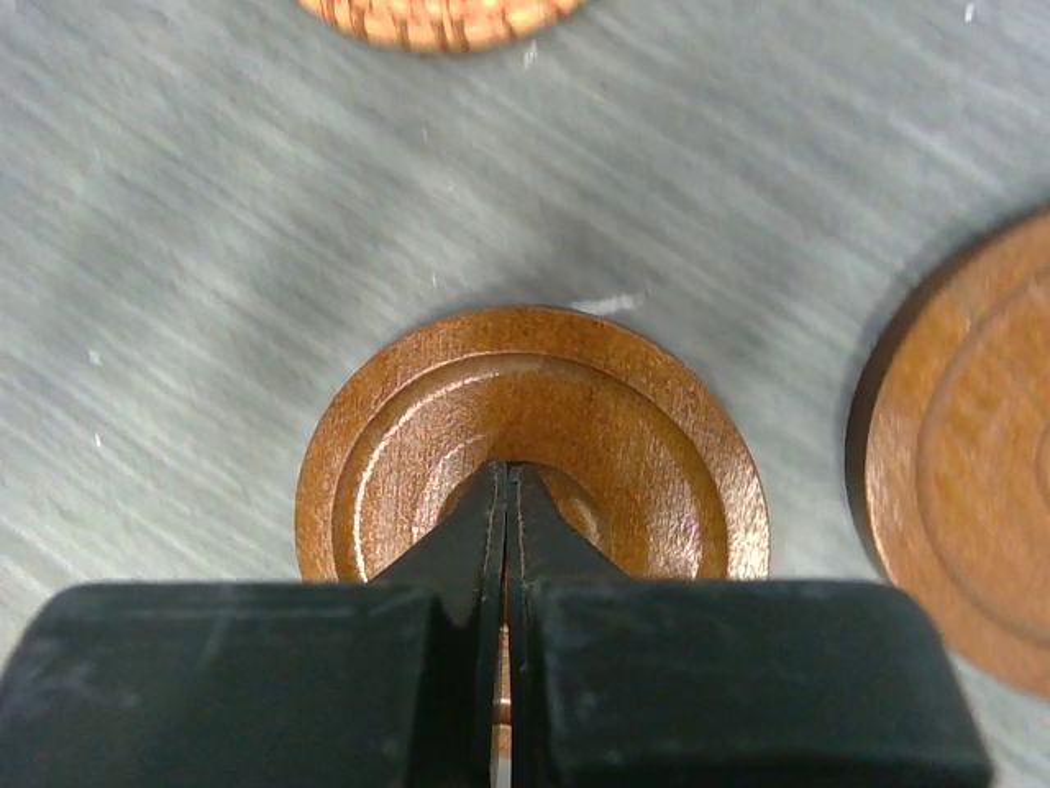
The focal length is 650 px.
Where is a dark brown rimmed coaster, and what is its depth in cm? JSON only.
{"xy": [560, 389], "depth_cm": 14.3}
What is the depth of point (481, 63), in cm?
14.0
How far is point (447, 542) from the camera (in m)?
0.10
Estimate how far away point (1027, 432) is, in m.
0.13
